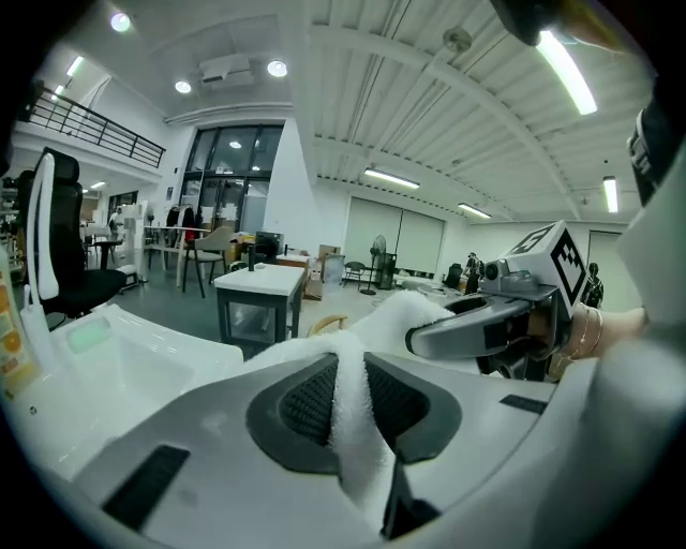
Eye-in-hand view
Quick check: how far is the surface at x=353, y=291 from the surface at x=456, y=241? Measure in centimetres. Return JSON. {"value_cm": 434.2}
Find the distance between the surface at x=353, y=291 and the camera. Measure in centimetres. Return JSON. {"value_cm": 387.3}
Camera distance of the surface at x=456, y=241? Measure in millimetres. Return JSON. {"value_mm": 5190}
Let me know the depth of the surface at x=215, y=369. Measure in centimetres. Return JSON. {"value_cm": 21.2}
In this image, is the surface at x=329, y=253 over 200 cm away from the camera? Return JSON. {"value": true}
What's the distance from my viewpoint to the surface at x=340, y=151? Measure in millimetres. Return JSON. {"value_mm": 2463}
